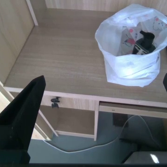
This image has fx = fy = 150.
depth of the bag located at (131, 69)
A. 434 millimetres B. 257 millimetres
A.

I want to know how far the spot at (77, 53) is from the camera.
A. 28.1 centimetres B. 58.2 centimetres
B.

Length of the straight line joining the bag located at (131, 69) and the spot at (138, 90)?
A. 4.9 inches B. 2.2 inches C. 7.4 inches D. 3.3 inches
D.

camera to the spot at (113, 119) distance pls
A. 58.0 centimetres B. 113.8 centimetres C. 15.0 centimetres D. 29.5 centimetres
B.

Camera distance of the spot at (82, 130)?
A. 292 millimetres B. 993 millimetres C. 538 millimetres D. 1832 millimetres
B.

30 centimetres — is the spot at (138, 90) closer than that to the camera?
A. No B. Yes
A.

